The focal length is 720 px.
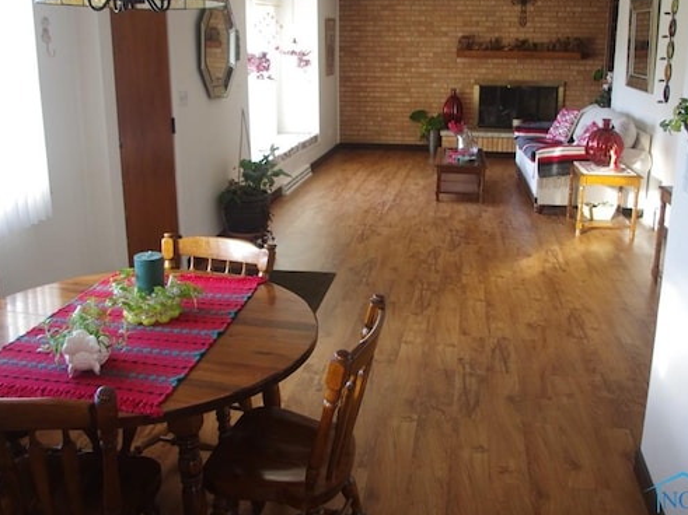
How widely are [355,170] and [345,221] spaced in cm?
262

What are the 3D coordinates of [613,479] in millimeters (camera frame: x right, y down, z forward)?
(919, 758, 2453)

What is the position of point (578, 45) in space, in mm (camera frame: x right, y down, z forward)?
(2989, -2712, 9067)

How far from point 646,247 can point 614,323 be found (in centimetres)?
174

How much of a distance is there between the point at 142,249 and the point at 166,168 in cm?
52

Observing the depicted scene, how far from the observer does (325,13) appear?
28.5ft

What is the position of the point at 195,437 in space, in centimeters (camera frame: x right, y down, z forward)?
(-35, 42, 169)

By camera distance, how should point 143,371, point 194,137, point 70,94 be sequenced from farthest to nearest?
point 194,137, point 70,94, point 143,371

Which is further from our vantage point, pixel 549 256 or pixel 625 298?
pixel 549 256

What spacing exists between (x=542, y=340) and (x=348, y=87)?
22.6 feet

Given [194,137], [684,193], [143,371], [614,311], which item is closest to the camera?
[143,371]

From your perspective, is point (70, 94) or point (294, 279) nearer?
point (70, 94)

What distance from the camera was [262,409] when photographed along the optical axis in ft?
6.83

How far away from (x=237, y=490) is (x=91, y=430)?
508mm

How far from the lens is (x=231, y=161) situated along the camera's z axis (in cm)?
551

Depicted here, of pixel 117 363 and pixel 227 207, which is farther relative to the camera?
pixel 227 207

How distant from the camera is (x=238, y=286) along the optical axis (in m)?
2.29

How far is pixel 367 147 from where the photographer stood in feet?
32.9

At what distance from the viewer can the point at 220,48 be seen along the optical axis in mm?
4989

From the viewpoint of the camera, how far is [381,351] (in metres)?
3.46

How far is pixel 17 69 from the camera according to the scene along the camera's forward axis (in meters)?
2.85

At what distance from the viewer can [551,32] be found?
9193 mm

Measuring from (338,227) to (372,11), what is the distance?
4.78m
